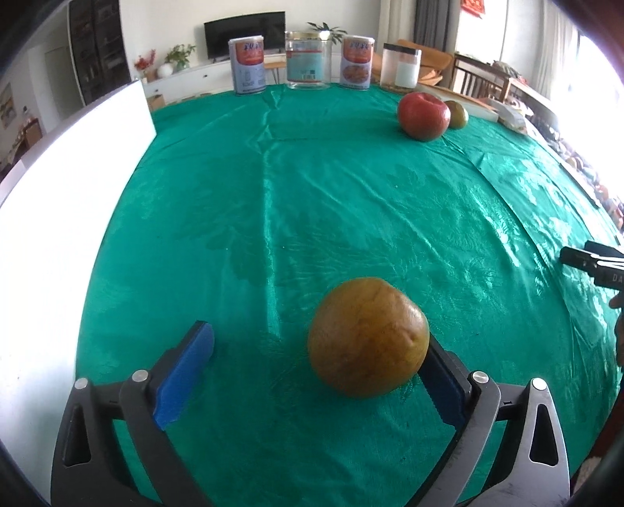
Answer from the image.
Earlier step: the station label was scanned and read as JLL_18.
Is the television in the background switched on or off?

It looks switched off.

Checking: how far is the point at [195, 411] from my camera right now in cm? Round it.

9 cm

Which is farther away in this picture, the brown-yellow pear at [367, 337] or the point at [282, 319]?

the point at [282, 319]

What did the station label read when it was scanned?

The station label read JLL_18.

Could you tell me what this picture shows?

A gripper reaches toward a round brown fruit on a table covered in green cloth, with a red apple, cans and jars further back in a living space.

